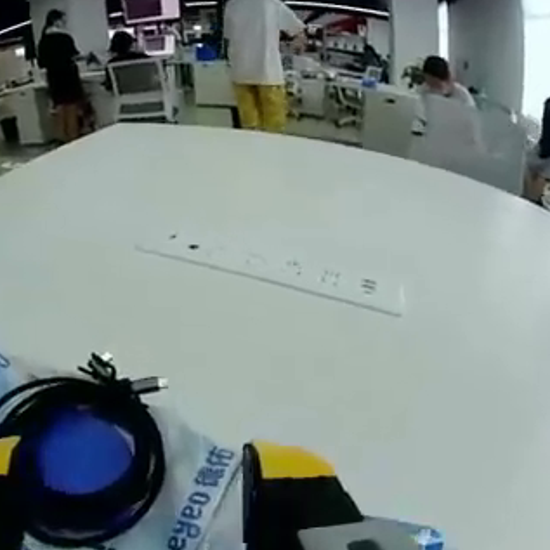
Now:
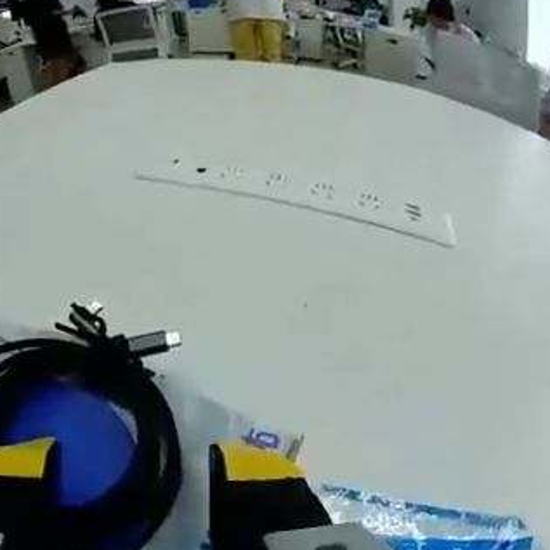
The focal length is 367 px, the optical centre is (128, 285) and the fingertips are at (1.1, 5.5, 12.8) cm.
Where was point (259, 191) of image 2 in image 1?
[240, 269]
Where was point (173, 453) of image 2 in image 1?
[159, 463]
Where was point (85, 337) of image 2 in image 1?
[99, 378]
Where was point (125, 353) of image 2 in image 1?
[129, 390]
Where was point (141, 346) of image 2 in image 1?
[140, 386]
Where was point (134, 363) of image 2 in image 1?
[134, 398]
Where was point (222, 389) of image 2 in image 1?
[197, 420]
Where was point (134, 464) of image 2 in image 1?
[131, 468]
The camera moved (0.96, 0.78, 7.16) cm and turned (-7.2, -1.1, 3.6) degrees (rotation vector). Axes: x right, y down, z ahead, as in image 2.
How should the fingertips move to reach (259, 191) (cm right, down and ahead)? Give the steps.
Same point in image 1: (240, 269)
Lens distortion: too large to triangulate
Depth by eye: about 28.9 cm
Right of the camera: about 11.1 cm
Down from the camera: about -7.9 cm
Offset = (right, down, depth) - fingertips = (11.1, -7.9, 28.9) - (1.1, 5.5, 12.8) = (10.0, -13.4, 16.1) cm
Would closing now pinch that exact spot? no
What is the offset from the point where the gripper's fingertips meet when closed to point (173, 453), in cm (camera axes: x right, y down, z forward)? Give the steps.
Same point in image 1: (159, 463)
Lens distortion: too large to triangulate
Depth by eye: about 13.3 cm
Right of the camera: about 1.8 cm
Down from the camera: about 6.6 cm
Offset = (right, down, depth) - fingertips = (1.8, 6.6, 13.3) - (1.1, 5.5, 12.8) = (0.7, 1.1, 0.5) cm
Would closing now pinch that exact spot? maybe
